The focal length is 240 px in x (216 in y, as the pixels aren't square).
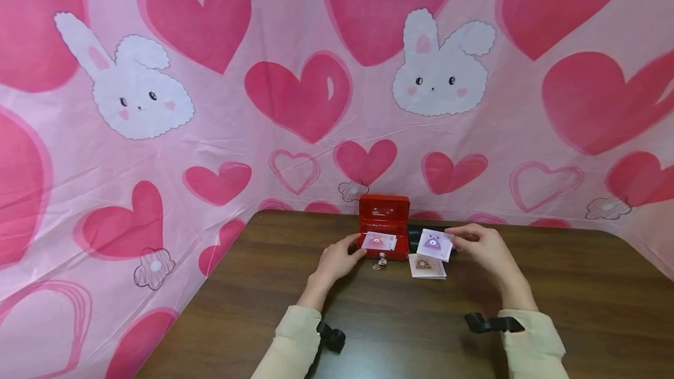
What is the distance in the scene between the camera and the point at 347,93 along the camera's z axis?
0.527 meters

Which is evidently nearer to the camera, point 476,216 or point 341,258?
point 341,258

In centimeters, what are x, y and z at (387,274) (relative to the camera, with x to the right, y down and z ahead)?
(11.5, 22.0, 55.9)

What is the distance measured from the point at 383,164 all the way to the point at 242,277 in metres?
0.454

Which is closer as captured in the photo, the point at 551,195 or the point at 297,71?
the point at 297,71

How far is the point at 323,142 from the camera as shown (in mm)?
612

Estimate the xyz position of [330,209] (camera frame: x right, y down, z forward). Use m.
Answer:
(-0.022, 0.072, 0.758)

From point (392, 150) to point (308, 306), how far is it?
41.7 centimetres

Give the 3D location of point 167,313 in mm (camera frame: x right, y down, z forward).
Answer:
(-334, 272, 478)

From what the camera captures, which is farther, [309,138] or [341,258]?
[309,138]

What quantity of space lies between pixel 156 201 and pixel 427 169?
59.8 cm

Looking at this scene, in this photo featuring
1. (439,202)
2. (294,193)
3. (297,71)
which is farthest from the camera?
(294,193)

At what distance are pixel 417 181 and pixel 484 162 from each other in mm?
159

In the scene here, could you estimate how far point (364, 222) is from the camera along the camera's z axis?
66.4cm

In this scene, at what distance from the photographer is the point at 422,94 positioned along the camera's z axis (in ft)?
1.673

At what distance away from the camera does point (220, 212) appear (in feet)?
2.103

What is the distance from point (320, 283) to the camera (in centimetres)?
45.8

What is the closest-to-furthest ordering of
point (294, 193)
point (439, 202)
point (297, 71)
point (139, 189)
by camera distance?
1. point (139, 189)
2. point (297, 71)
3. point (439, 202)
4. point (294, 193)

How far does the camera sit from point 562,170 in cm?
56.0

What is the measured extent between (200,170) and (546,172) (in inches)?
31.67

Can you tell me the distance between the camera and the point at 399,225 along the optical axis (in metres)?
0.642

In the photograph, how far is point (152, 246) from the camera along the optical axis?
468 mm

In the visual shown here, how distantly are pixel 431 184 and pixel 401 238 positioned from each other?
0.173 m
